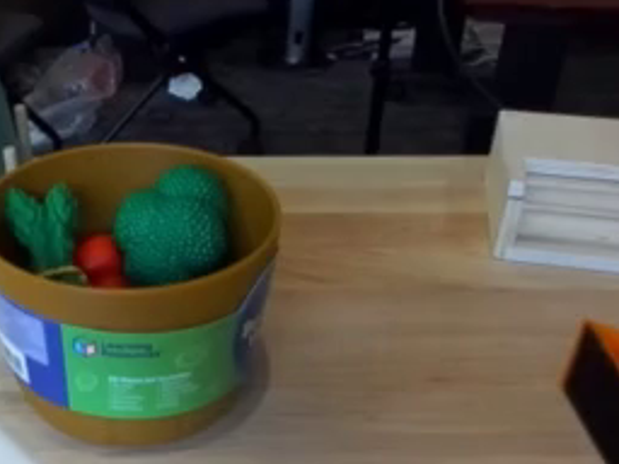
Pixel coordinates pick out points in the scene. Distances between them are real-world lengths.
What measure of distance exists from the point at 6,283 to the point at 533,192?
346mm

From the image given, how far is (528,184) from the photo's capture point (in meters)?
0.572

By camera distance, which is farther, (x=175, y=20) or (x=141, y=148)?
(x=175, y=20)

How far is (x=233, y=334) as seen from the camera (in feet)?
1.248

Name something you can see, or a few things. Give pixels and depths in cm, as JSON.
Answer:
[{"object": "green vegetable", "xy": [175, 228], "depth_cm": 40.4}, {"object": "bucket", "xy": [119, 363], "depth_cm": 36.1}]

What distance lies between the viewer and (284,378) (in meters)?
0.454

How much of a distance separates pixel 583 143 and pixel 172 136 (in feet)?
7.423

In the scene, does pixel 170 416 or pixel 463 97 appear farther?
pixel 463 97

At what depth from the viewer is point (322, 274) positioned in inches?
21.43

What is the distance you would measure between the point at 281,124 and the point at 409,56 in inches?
26.38

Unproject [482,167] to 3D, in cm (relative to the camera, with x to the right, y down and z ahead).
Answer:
(12.3, -4.5, 68.4)

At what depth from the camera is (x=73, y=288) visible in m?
0.337

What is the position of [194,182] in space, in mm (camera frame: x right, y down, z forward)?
(-55, -24, 422)

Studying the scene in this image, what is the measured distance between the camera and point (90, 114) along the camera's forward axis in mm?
2809

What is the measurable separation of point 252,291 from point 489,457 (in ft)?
0.456

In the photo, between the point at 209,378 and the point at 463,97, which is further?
the point at 463,97

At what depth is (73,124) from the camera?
2.716 m

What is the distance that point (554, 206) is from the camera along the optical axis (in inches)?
22.75
